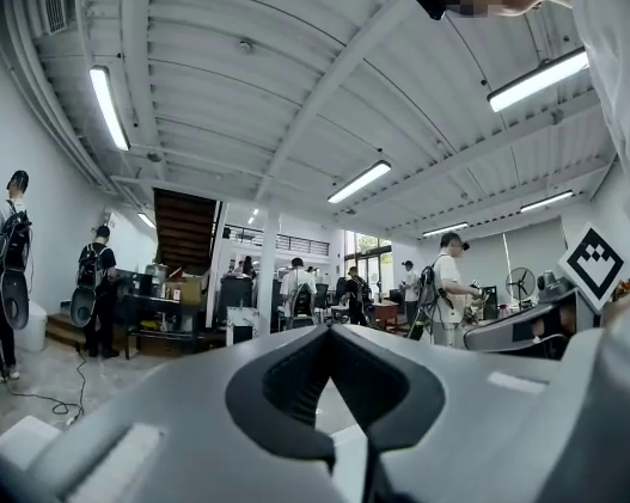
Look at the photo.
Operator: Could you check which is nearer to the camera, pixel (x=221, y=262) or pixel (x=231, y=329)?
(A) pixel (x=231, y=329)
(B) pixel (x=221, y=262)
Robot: (A)
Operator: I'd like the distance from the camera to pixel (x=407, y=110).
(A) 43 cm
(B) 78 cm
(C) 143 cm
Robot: (C)
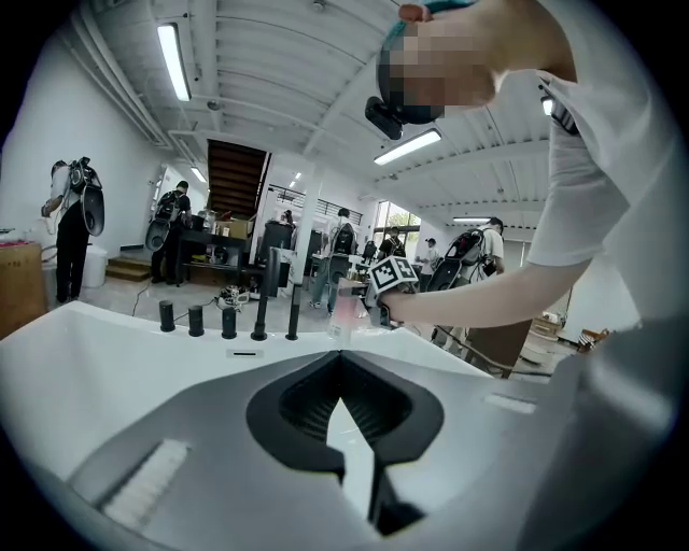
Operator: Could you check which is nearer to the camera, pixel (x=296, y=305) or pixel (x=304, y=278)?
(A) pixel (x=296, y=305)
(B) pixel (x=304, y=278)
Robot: (A)
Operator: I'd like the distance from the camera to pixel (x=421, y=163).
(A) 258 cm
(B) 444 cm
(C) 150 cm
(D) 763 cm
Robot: (A)
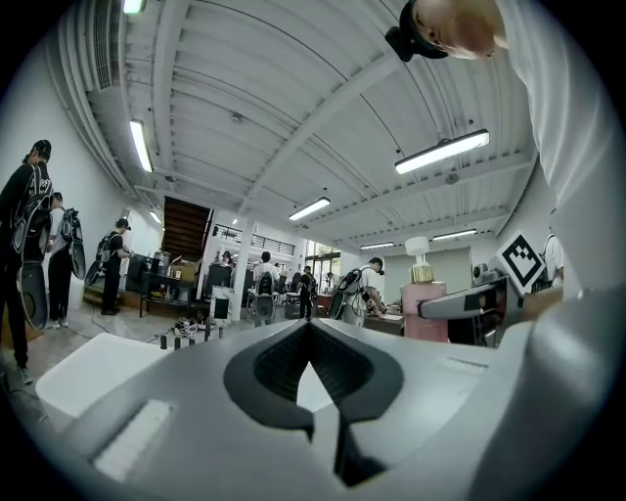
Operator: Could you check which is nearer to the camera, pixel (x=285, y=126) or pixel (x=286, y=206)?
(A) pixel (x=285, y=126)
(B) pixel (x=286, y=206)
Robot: (A)
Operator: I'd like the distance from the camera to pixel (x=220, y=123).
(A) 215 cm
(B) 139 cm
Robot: (B)
